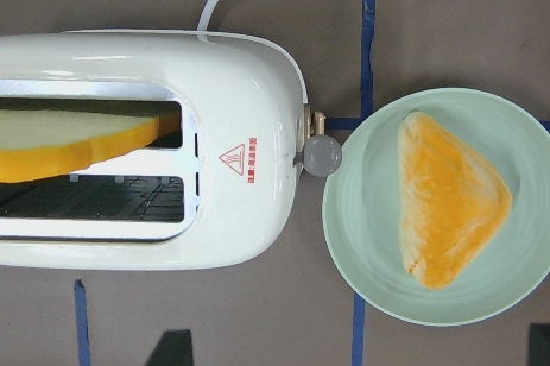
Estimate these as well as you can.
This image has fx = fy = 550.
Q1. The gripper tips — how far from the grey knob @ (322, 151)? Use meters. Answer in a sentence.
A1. The straight-line distance between the gripper tips and the grey knob @ (322, 151) is 0.163 meters.

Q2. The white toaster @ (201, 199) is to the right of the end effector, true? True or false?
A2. False

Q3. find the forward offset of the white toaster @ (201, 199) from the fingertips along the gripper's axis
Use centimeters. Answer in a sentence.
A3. Looking down the gripper's axis, the fingertips are behind the white toaster @ (201, 199) by 14.1 centimeters.

